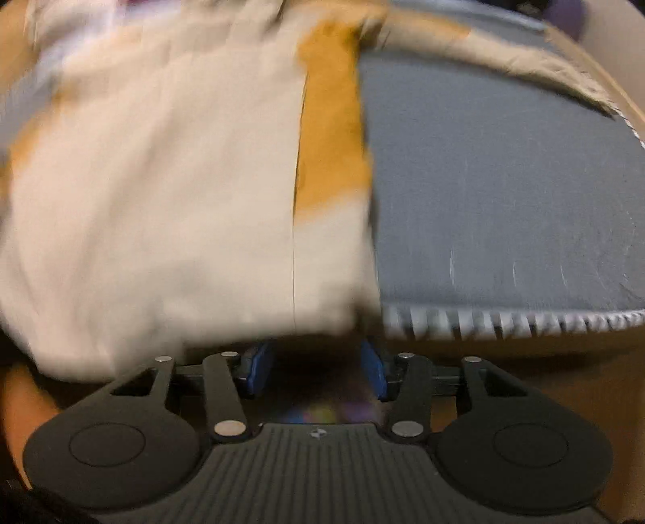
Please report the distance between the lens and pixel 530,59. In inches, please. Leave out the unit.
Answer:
13.3
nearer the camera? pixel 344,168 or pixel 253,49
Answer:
pixel 344,168
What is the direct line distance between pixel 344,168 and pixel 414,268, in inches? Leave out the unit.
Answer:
3.3
